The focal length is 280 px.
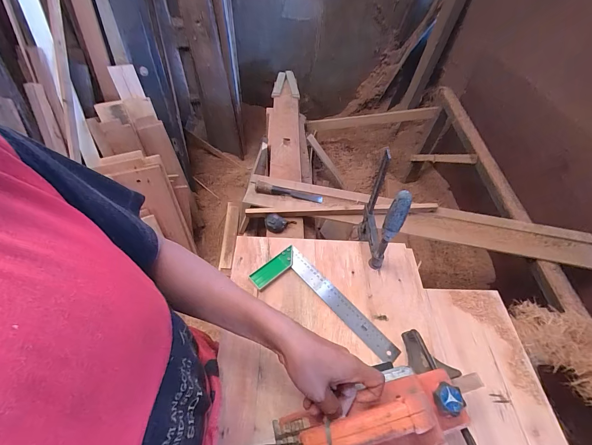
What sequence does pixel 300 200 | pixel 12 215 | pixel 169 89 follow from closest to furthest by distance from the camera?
pixel 12 215 → pixel 300 200 → pixel 169 89

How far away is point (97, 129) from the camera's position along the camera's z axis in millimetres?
1349

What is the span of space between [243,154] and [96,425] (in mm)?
2336

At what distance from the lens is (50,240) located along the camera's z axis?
190mm

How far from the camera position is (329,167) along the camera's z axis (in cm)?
181.5

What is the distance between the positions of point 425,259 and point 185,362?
5.753ft

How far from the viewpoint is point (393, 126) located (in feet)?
8.560

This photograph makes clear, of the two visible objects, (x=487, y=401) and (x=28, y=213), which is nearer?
(x=28, y=213)

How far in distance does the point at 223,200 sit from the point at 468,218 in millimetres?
1535

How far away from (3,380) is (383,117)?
209.5 cm

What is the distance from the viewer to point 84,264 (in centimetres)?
20.2

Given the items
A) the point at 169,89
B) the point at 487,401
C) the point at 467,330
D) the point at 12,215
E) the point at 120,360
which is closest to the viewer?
the point at 12,215

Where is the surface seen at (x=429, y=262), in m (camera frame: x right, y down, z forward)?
(0.830, 0.249, 1.758)

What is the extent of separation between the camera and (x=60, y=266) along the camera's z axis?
187mm

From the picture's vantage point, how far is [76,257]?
19.8 cm

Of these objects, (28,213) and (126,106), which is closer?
(28,213)

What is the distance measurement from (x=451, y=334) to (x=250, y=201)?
29.49 inches

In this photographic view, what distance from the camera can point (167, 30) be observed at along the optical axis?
1754 mm

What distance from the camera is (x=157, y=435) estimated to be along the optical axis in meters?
0.248

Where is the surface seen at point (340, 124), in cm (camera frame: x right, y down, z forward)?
(29.4, -64.3, 185.2)

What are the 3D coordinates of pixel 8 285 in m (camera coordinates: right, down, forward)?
(-0.162, 0.036, 0.160)

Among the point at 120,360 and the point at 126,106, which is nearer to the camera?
the point at 120,360

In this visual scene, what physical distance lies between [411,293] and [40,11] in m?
1.772
